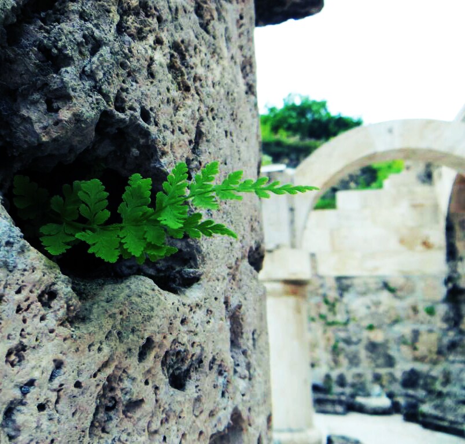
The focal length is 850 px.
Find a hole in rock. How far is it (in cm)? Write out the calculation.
Pixel: (114, 185)
Endpoints: (62, 164), (177, 292)
Size in the image = √((177 − 62)² + (292 − 164)²) = 172 px
Actual size ≈ 7.9 cm
Distance = focal length × actual size ÷ size in the image = 850 × 7.9 ÷ 172 = 39.0 cm
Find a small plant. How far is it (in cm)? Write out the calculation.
Pixel: (135, 213)
Endpoints: (22, 217), (313, 187)
Size in the image = √((313 − 22)² + (217 − 187)²) = 293 px
Actual size ≈ 12.4 cm
Distance = focal length × actual size ÷ size in the image = 850 × 12.4 ÷ 293 = 36.0 cm
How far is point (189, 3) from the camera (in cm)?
41.2
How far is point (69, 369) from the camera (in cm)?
35.1
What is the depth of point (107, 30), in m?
0.37
